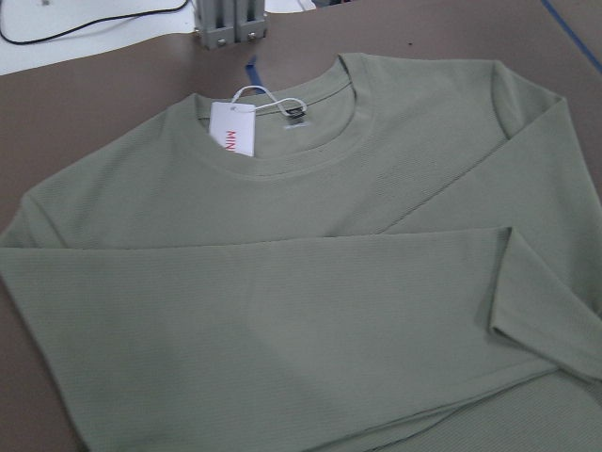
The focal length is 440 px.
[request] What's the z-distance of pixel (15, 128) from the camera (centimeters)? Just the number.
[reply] 38.0
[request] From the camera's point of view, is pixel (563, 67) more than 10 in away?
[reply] Yep
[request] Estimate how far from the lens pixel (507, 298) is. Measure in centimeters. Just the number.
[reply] 37.5
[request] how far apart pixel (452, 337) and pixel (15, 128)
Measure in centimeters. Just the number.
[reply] 41.3
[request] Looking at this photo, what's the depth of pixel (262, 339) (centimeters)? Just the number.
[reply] 33.4
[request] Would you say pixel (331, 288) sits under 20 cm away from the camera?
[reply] Nope
